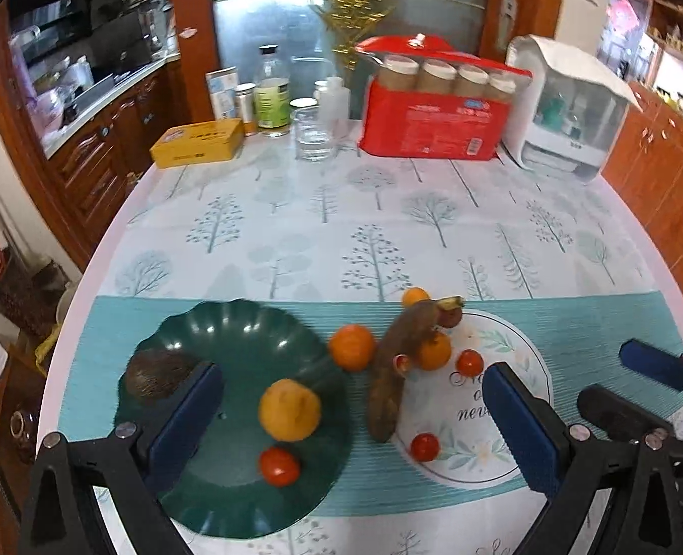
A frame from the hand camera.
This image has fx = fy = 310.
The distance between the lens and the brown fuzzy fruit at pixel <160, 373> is 238 mm.
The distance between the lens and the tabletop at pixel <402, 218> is 444 mm.
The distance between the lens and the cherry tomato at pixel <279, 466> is 217 mm.
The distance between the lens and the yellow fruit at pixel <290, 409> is 226 mm.
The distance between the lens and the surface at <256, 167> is 522 mm.
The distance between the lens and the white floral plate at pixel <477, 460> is 242 mm.
